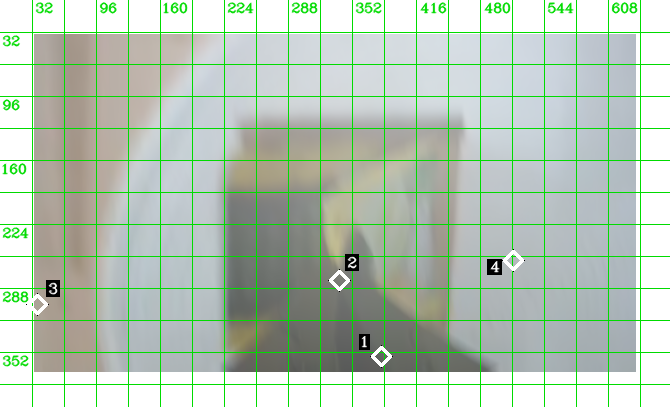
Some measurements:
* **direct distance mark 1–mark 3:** 19 centimetres
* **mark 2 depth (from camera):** 10 centimetres
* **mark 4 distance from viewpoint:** 22 centimetres
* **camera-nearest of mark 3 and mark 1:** mark 1
